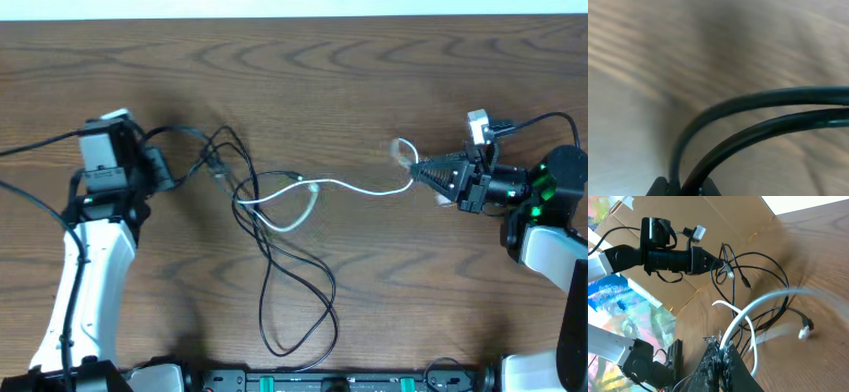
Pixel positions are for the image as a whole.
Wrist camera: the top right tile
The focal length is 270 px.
(1) Give the depth of the surface at <652, 80> relative to the camera.
(A) 808 mm
(B) 236 mm
(C) 436 mm
(D) 1496 mm
Solution: B
(2) Judge whether the surface at <682, 138> lies more than 100 mm away from the camera.
(A) Yes
(B) No
Solution: A
(3) Taking 550 mm as the threshold, is the surface at <722, 105> beyond it from the camera?
(A) Yes
(B) No
Solution: B
(4) i need the depth for the surface at <600, 41>
(A) 348 mm
(B) 234 mm
Solution: B
